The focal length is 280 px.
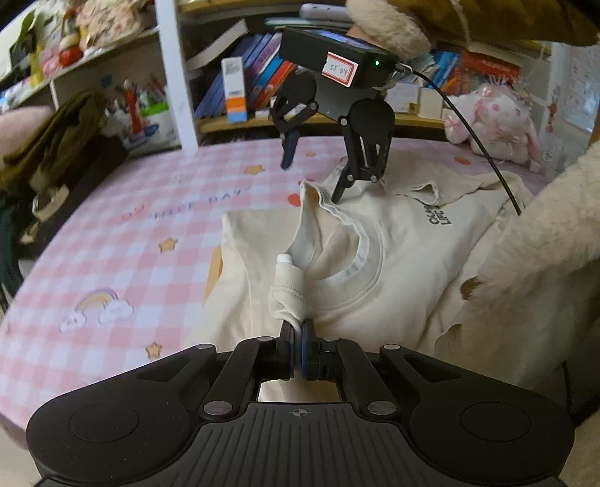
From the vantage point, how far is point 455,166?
440 mm

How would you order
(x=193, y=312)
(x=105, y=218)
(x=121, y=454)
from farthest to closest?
(x=105, y=218) → (x=193, y=312) → (x=121, y=454)

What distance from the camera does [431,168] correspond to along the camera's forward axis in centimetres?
37.0

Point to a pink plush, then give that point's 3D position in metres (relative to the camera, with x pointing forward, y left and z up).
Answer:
[499, 120], at (0.429, -0.420, 0.291)

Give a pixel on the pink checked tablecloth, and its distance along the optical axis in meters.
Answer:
(131, 240), 0.313 meters

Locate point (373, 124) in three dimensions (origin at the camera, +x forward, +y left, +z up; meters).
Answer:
(0.235, -0.068, 0.124)

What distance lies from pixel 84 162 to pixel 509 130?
90.2cm

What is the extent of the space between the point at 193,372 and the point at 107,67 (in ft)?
3.341

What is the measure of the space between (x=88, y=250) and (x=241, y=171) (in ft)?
0.878

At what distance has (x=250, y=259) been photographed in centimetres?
23.3

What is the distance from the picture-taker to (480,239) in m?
0.276

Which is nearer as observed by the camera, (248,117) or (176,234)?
(176,234)

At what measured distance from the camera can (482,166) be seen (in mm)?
453

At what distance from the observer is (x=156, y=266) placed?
0.898 feet

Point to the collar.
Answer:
(360,259)

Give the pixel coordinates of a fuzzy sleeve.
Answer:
[544,262]

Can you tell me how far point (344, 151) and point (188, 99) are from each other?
1.099ft

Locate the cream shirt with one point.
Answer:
[394, 262]

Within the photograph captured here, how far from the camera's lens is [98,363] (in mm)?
187

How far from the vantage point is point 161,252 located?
0.958ft

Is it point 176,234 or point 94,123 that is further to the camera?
point 94,123

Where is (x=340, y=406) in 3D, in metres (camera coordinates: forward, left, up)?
(0.061, -0.010, -0.036)
